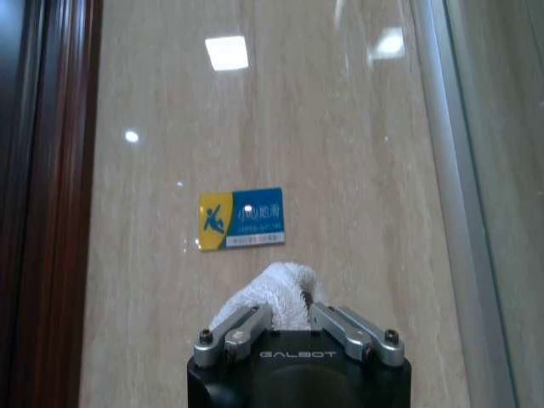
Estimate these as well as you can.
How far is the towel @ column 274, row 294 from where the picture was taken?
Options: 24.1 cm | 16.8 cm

16.8 cm

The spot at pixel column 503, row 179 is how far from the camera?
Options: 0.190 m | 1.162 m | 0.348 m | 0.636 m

0.348 m

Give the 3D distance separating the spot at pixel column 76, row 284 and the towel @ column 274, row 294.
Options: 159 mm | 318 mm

318 mm

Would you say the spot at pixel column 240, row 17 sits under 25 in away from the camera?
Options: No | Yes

Yes

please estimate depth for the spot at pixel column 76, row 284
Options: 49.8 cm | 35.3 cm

35.3 cm

